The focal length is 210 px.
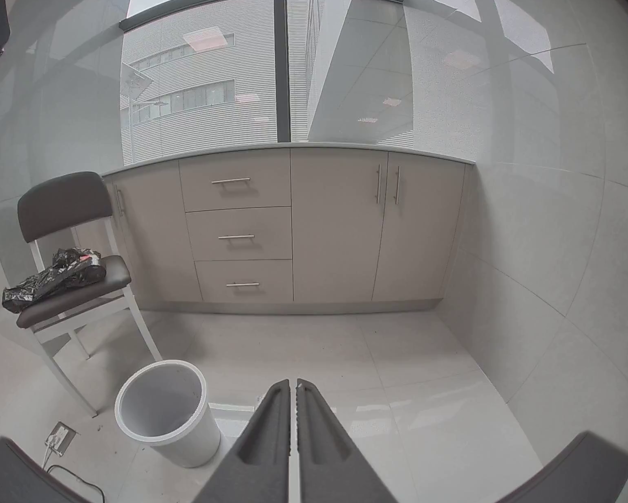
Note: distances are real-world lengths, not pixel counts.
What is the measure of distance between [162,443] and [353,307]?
954mm

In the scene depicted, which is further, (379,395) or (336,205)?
(336,205)

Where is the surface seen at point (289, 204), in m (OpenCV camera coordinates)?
(-0.093, -0.183, 0.806)

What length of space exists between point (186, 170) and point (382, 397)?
3.654ft

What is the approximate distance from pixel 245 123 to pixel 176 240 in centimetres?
82.0

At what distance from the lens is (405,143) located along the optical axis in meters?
1.19

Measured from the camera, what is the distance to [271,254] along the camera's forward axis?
87.3 cm

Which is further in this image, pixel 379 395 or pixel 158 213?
pixel 158 213

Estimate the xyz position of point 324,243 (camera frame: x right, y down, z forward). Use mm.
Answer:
(42, -34, 870)

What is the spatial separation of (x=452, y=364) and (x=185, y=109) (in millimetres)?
1982

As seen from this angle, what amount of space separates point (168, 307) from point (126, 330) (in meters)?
0.26

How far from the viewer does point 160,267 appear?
2.786 ft

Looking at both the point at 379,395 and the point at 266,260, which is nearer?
the point at 379,395

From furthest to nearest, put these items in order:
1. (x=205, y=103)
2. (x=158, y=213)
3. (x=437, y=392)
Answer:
1. (x=205, y=103)
2. (x=158, y=213)
3. (x=437, y=392)

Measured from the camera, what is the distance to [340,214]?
2.732ft

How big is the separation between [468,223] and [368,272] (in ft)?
1.68

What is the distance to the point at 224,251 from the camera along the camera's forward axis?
33.53 inches

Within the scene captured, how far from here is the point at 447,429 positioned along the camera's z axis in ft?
1.59

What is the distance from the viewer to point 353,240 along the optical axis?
87.4 cm

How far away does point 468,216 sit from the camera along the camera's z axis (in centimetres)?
84.0

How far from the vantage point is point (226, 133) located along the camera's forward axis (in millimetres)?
1150

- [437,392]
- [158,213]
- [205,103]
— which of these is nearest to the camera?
[437,392]

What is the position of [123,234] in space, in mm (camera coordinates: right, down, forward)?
(-904, -103, 773)
